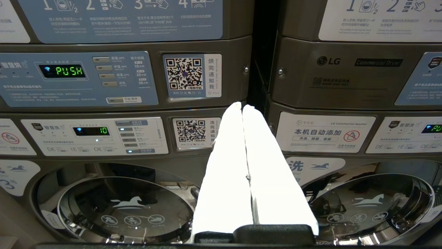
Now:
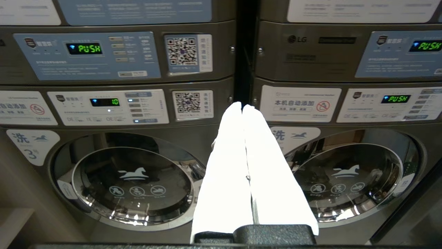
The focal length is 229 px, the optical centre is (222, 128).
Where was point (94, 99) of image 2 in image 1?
[79, 128]
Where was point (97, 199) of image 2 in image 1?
[88, 226]
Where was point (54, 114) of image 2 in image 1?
[31, 144]
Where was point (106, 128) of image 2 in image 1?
[94, 158]
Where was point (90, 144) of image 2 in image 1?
[77, 173]
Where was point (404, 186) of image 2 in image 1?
[433, 216]
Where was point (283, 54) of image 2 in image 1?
[310, 77]
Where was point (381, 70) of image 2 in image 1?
[428, 97]
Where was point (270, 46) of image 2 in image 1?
[294, 68]
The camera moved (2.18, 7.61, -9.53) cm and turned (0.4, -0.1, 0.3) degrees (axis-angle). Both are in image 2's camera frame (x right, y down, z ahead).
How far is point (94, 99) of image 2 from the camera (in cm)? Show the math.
Same point in image 1: (79, 128)
Lens distortion: small
Without the rotation = (79, 128) rotated by (-0.4, 0.1, -0.3) degrees = (80, 130)
Disparity in y = 130 - 99 = 31 px
Pixels from centre = 130 - 128 = 2 px
Depth = (focal length * move down - pixels from centre * move ahead) / disparity = (229 * 7.61 - 2 * (-9.53)) / 31 = (1742.69 - (-19.06)) / 31 = 1761.75 / 31 = 56.8 cm
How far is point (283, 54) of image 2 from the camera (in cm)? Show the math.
Same point in image 1: (310, 77)
Lens distortion: small
Without the rotation = (310, 77) rotated by (-0.4, 0.1, -0.3) degrees = (310, 78)
Disparity in x = 310 - 283 = 27 px
Pixels from centre = 310 - 222 = 88 px
Depth = (focal length * move right - pixels from centre * move ahead) / disparity = (229 * 2.18 - 88 * (-9.53)) / 27 = (499.22 - (-838.64)) / 27 = 1337.86 / 27 = 49.6 cm
